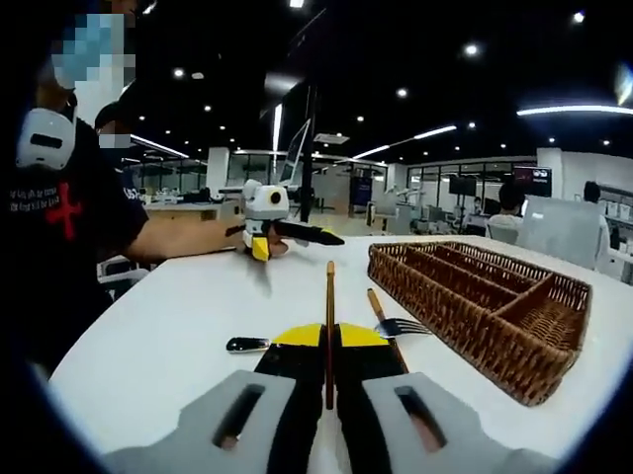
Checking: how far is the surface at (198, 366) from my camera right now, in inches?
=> about 4.6 in
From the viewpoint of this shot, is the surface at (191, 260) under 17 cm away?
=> no
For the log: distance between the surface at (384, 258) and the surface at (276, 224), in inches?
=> about 8.2 in
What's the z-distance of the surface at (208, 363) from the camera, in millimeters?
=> about 124 mm
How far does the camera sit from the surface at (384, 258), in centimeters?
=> about 29.6 cm
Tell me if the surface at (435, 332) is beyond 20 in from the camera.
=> no
